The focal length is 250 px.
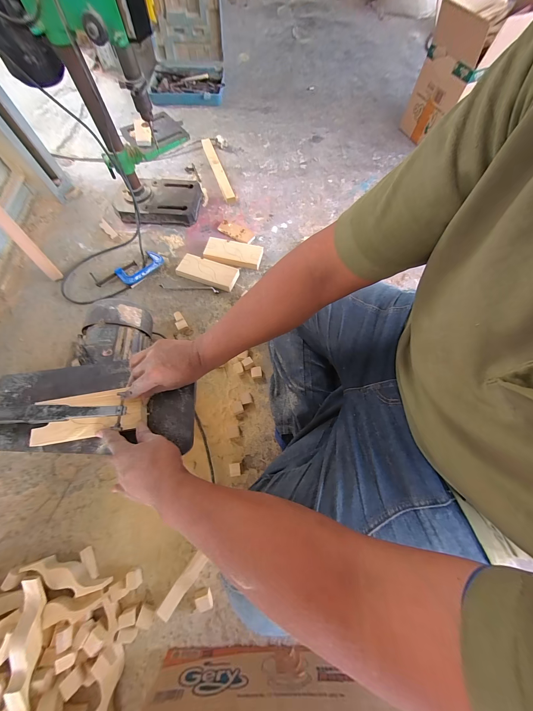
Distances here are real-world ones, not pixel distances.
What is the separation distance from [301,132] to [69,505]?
1431 mm

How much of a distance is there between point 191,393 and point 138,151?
772 millimetres

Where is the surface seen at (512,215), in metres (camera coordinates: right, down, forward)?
(0.167, -0.096, 0.169)

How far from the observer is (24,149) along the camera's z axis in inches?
28.78

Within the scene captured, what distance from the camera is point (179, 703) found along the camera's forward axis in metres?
0.35

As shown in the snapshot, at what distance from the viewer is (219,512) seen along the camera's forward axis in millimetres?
269

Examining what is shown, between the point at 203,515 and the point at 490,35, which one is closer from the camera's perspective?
the point at 203,515

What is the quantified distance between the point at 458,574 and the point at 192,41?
192.4 centimetres

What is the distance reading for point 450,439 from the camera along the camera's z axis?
256mm

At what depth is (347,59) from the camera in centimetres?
115.2

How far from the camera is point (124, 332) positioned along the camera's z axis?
53.1 cm

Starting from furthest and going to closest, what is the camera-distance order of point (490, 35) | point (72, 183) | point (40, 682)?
1. point (72, 183)
2. point (490, 35)
3. point (40, 682)

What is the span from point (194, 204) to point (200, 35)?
3.191 ft

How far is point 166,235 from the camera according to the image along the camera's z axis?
815 mm

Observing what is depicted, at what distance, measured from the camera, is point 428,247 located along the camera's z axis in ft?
0.77

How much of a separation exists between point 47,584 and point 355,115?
5.583ft

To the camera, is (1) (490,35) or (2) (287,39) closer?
(1) (490,35)

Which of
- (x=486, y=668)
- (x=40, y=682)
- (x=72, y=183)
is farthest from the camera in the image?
(x=72, y=183)

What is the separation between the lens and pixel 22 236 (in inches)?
25.35

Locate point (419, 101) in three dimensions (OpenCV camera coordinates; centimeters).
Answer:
(53.7, -89.7, 85.9)

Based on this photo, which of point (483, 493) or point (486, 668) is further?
point (483, 493)

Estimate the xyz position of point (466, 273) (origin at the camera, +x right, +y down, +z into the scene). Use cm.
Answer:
(16.6, -6.9, 20.7)

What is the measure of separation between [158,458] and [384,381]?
341mm
